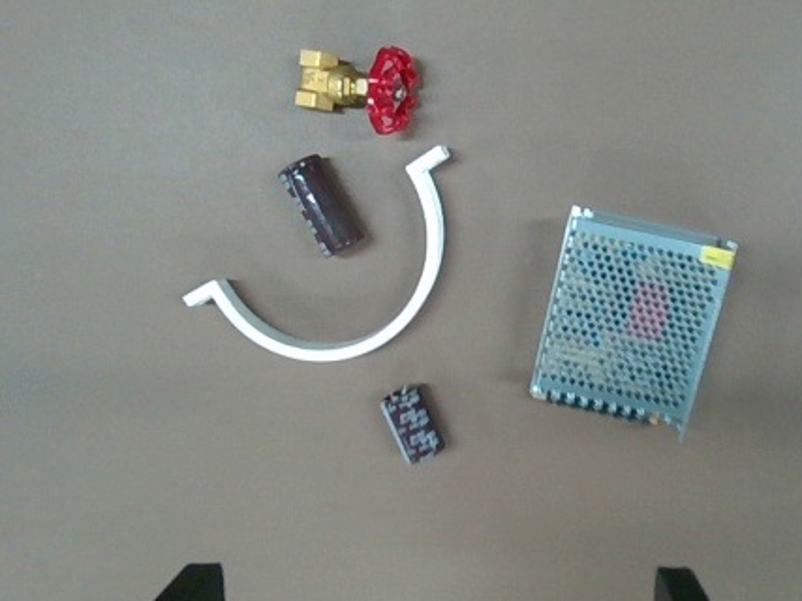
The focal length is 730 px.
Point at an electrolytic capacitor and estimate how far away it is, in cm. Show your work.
Position in the image: (310, 183)
Endpoints: (297, 162), (347, 248)
Size in pixels = √((347 - 297)² + (248 - 162)²) = 99 px
Actual size ≈ 6.1 cm
Depth = focal length · actual size / size in pixels = 730 · 6.1 / 99 = 45.0 cm
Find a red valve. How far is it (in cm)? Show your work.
Position in the image: (393, 77)
Endpoints: (388, 132), (395, 48)
Size in pixels = √((395 - 388)² + (132 - 48)²) = 84 px
Actual size ≈ 4.8 cm
Depth = focal length · actual size / size in pixels = 730 · 4.8 / 84 = 41.7 cm
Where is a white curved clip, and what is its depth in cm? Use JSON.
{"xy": [218, 290], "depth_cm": 47.6}
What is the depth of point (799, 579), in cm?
51.8
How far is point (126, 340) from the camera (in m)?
0.511
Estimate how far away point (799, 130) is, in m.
0.456
